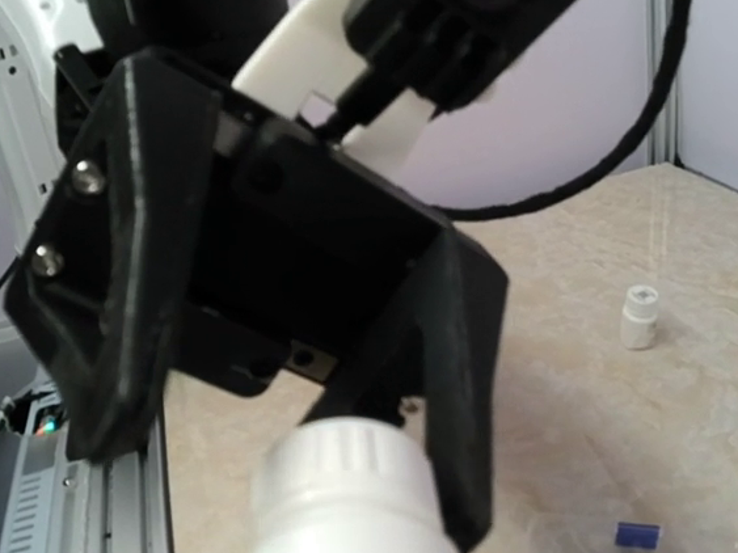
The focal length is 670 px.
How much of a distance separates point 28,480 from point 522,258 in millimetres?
523

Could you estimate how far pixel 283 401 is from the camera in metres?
0.550

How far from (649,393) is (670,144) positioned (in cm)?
56.5

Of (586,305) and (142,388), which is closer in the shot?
(142,388)

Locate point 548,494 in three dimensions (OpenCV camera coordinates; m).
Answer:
(0.118, 0.143, 0.419)

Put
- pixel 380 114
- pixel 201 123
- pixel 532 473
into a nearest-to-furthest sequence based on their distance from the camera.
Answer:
pixel 201 123 → pixel 380 114 → pixel 532 473

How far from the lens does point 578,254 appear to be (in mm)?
698

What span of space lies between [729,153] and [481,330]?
833 millimetres

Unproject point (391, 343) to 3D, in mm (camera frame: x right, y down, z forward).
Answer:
(5, 16, 160)

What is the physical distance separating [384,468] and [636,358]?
1.593ft

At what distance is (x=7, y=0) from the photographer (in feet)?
0.999

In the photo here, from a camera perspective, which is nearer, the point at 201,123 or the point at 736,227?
the point at 201,123

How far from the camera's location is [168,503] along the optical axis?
0.463 m

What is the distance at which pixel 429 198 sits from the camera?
862mm

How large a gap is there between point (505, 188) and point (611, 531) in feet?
1.904

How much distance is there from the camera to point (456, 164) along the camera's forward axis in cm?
85.5

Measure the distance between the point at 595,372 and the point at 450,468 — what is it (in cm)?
44.1

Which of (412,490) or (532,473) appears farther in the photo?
(532,473)

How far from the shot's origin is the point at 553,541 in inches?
15.20

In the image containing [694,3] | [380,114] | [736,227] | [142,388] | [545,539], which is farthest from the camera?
[694,3]

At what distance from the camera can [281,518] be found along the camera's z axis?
89 mm

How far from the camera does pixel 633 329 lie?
0.529 meters

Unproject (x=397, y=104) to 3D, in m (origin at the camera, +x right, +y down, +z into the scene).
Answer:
(0.008, -0.045, 0.170)
